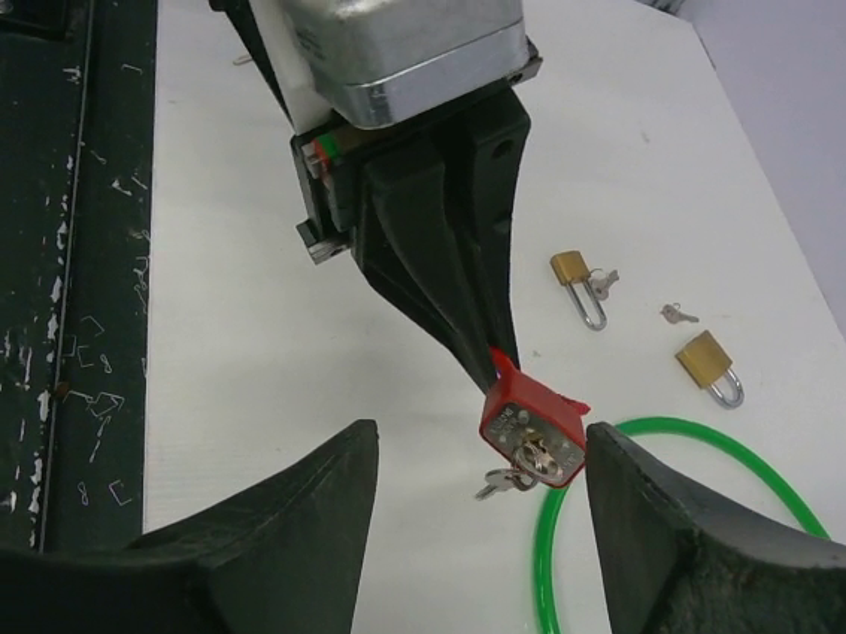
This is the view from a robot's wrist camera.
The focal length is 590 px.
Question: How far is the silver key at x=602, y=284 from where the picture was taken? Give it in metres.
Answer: 0.517 m

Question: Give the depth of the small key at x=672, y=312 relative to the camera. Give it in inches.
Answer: 21.6 in

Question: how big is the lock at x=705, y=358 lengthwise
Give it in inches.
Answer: 2.9 in

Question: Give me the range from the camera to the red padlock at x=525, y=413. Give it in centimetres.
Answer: 17.3 cm

